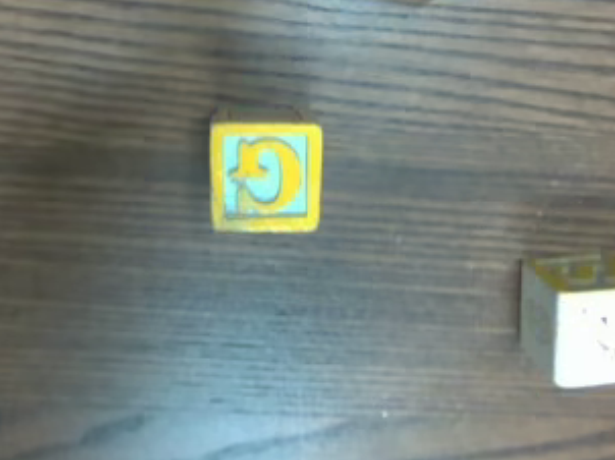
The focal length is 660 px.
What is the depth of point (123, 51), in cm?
19.6
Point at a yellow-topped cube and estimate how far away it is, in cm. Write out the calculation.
Position in the image: (267, 143)
Opposite edges: (210, 169), (320, 169)
Apparent span = 320 - 210 = 110 px
Actual span ≈ 2.9 cm
Depth = focal length · actual span / apparent span = 660 · 2.9 / 110 = 17.4 cm
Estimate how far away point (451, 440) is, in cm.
23.4
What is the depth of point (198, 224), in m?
0.210
